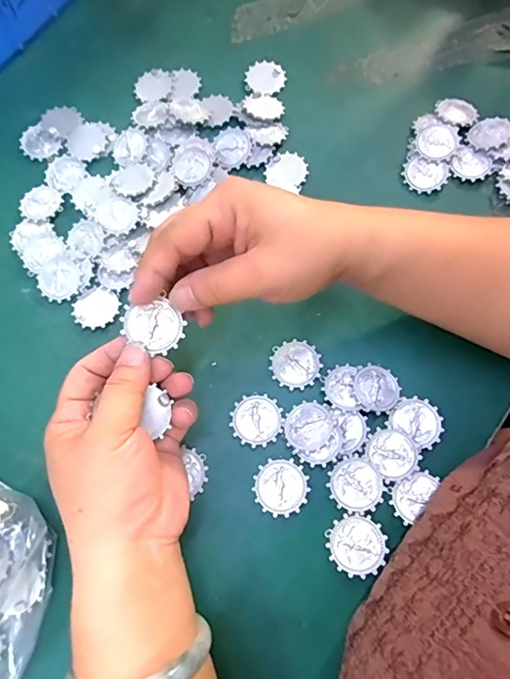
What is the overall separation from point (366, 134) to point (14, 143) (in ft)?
0.941

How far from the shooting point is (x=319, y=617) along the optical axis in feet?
0.872

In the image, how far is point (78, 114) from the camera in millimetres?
386

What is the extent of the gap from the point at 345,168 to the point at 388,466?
228mm

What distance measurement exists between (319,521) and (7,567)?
0.582 feet

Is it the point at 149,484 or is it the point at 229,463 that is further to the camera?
the point at 229,463

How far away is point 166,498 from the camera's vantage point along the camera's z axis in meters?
0.233

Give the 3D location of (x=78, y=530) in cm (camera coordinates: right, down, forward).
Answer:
(-8.0, 8.7, 20.9)

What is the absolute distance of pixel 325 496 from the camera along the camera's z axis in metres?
0.286

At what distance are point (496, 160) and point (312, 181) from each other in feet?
0.462

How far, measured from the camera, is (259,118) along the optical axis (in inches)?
14.49

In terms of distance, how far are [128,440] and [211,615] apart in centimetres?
12.6

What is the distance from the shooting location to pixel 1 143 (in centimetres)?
37.6

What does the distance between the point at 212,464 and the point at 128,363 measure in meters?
0.093

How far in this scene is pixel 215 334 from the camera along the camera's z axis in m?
0.323

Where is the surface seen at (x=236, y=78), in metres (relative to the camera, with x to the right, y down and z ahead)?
(-0.016, -0.222, 0.392)

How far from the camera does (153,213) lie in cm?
34.3

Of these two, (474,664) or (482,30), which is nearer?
(474,664)

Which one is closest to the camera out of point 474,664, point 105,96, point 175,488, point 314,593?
point 474,664

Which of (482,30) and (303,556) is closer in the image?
(303,556)

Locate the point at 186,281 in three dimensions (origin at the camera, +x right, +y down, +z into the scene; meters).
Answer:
(-0.036, -0.031, 0.244)

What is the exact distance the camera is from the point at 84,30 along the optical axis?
0.417 meters

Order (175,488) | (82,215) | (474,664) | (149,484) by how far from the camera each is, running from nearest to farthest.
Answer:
(474,664) < (149,484) < (175,488) < (82,215)
